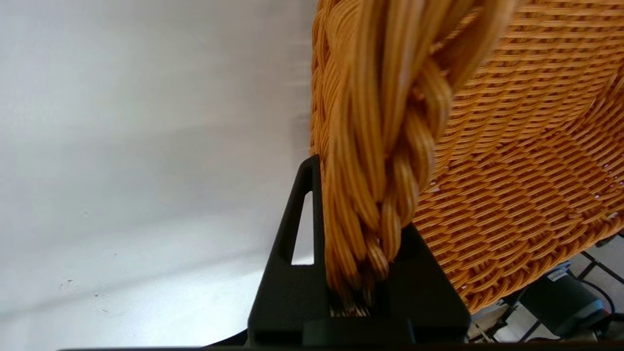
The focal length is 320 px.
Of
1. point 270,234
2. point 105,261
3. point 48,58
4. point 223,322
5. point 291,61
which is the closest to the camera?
point 48,58

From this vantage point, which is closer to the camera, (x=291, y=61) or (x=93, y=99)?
(x=93, y=99)

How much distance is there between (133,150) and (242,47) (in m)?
0.068

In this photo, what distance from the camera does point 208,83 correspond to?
0.140 metres

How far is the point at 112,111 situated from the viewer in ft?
0.429

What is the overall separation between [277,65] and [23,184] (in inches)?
4.76

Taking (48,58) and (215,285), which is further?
(215,285)

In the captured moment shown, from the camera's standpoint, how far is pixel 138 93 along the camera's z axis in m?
0.131

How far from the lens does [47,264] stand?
15.8cm

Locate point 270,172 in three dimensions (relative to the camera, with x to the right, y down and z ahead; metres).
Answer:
(-0.027, -0.004, 0.181)

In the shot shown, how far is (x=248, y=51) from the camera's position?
139mm

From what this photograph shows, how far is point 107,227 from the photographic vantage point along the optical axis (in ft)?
0.525

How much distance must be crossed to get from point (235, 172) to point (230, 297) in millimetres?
110

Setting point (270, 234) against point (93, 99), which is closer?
point (93, 99)

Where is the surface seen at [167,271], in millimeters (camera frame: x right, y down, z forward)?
(-92, 57, 193)

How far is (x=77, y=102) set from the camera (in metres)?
0.124

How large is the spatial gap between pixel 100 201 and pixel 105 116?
0.147ft

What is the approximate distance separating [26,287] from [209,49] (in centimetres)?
15.5

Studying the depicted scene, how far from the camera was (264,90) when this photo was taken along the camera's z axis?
15.2 centimetres

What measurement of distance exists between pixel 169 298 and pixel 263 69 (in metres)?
0.160

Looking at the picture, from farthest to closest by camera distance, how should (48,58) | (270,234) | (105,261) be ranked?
(270,234) → (105,261) → (48,58)

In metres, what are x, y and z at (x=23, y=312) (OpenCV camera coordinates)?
(-0.158, 0.072, 0.169)

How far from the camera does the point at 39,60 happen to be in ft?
0.368
